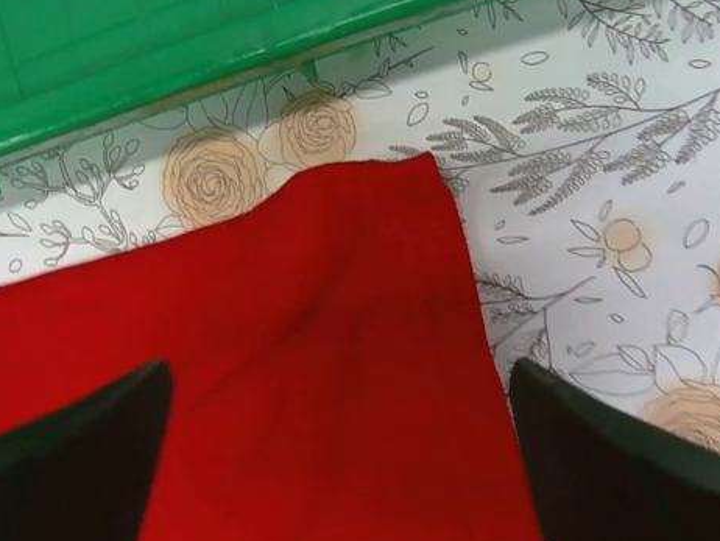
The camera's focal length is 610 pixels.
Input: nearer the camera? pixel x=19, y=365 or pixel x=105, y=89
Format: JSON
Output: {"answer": "pixel x=105, y=89"}
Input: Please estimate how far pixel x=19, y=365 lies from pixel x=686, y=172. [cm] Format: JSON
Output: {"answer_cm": 24.8}
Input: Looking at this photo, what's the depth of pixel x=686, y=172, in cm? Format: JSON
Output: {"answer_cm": 18.8}
